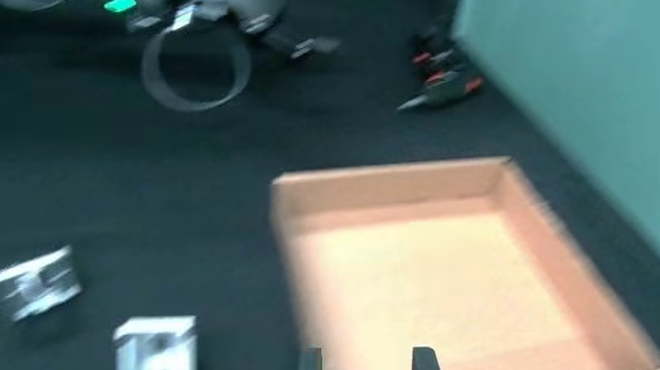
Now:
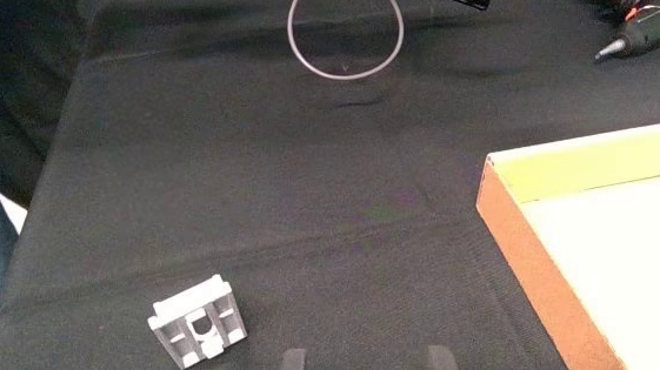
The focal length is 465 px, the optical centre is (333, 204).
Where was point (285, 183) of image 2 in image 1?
[130, 185]
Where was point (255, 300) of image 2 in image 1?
[87, 269]
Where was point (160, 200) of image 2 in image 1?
[21, 190]
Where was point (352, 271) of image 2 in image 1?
[168, 254]
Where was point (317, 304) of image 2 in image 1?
[135, 276]
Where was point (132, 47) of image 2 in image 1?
[13, 50]
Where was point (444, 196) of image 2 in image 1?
[253, 204]
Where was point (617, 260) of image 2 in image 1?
[361, 257]
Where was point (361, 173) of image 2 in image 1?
[194, 181]
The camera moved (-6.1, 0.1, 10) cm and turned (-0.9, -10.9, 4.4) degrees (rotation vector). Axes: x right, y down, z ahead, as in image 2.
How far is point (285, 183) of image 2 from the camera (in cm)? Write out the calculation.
Same point in image 1: (130, 185)
Lens distortion: small
With the camera's turn undone = (130, 185) rotated by (0.9, 10.9, -4.4) degrees = (227, 190)
Parallax in x = 227 - 285 = -58 px
Pixels from centre = 227 - 333 = -106 px
Depth = (focal length × move right - pixels from centre × move ahead) / parallax = (465 × (-6.1) - (-106) × 10) / (-58) = (-2836.5 - (-1060)) / (-58) = -1776.5 / (-58) = 30.6 cm
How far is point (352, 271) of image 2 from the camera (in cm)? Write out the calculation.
Same point in image 1: (168, 254)
Lens distortion: small
With the camera's turn undone = (168, 254) rotated by (0.9, 10.9, -4.4) degrees = (266, 253)
Parallax in x = 266 - 352 = -86 px
Pixels from centre = 266 - 333 = -67 px
Depth = (focal length × move right - pixels from centre × move ahead) / parallax = (465 × (-6.1) - (-67) × 10) / (-86) = (-2836.5 - (-670)) / (-86) = -2166.5 / (-86) = 25.2 cm
